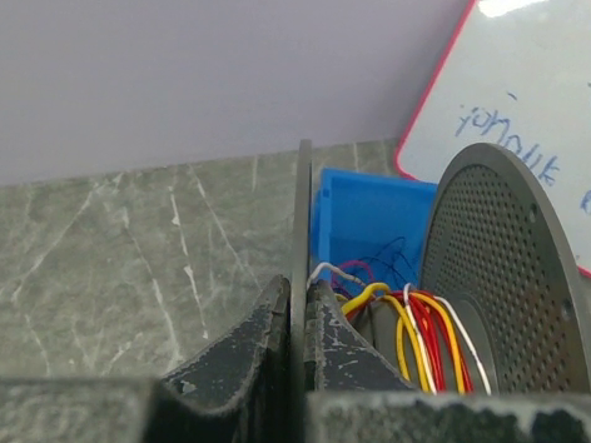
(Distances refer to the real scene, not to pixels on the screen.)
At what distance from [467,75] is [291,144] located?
0.835ft

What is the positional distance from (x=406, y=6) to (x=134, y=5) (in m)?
0.314

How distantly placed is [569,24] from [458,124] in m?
0.172

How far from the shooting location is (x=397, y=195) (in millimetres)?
619

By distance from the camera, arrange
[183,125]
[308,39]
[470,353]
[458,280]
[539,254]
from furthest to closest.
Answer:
[183,125]
[308,39]
[458,280]
[470,353]
[539,254]

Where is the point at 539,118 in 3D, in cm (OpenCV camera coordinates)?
(30.5, -12.9, 65.8)

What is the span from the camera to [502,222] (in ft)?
0.557

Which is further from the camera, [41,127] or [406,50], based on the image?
[406,50]

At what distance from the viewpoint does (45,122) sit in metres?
0.620

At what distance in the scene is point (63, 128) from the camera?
24.99 inches

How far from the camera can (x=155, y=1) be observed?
0.551 m

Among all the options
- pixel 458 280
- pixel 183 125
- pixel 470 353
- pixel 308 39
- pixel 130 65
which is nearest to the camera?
pixel 470 353

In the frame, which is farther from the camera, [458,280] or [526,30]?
[526,30]

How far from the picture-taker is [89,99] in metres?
0.616

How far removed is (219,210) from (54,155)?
0.205m

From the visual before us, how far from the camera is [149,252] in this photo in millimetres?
639

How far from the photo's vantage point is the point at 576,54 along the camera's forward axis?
2.044ft

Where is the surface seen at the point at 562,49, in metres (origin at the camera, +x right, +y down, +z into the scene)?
(0.321, -0.206, 0.627)

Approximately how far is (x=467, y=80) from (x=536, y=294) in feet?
1.950

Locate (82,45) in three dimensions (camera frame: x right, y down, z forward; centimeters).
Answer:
(-21.7, -18.0, 56.4)

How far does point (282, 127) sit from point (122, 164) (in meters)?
0.213

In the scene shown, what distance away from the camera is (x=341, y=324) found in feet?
0.347

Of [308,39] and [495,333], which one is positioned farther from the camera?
[308,39]
